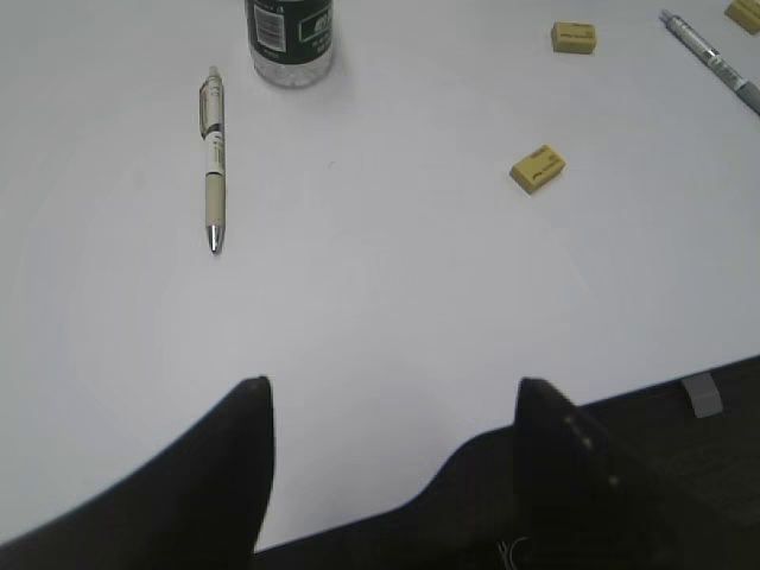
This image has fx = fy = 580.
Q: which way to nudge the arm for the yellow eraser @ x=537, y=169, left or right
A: The answer is right.
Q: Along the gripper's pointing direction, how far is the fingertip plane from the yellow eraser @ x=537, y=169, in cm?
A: 30.1 centimeters more.
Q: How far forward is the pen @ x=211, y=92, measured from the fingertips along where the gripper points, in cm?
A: 32.4 centimeters in the pointing direction.
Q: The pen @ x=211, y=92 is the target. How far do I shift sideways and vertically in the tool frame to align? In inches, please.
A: Move 4.8 inches left and 1.6 inches up.
